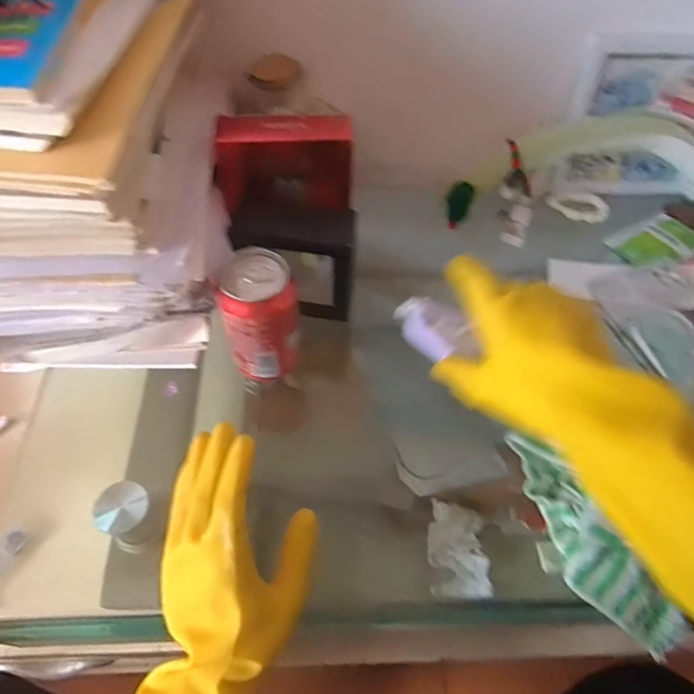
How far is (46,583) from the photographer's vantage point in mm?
527

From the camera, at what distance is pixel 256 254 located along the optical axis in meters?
0.422

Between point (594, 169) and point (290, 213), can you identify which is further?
point (594, 169)

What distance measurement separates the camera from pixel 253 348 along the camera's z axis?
0.452 m

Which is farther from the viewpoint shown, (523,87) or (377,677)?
(377,677)

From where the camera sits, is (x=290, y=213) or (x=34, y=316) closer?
(x=34, y=316)

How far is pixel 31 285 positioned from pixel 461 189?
16.67 inches

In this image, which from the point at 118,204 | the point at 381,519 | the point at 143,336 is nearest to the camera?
the point at 118,204

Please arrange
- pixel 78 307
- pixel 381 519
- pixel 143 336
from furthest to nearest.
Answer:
pixel 381 519 > pixel 143 336 > pixel 78 307

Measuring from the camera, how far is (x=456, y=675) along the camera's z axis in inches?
30.45

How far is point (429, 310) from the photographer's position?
43.0 cm

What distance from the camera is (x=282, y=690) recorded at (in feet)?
2.492

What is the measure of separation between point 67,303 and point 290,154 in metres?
0.229

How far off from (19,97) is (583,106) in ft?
1.741

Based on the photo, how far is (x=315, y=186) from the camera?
1.600 feet

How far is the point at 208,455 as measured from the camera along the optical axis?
376mm

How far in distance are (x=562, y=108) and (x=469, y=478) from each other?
0.458 meters

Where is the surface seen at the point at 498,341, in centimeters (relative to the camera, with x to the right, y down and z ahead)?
(10.2, -0.4, 35.8)

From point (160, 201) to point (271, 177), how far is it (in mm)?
120

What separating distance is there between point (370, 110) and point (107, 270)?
40.2 cm

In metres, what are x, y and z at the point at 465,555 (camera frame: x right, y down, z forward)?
(0.156, 0.274, 0.694)

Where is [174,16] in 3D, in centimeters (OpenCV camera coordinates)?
(-12.7, -24.4, 38.9)

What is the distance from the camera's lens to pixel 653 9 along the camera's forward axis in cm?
54.6
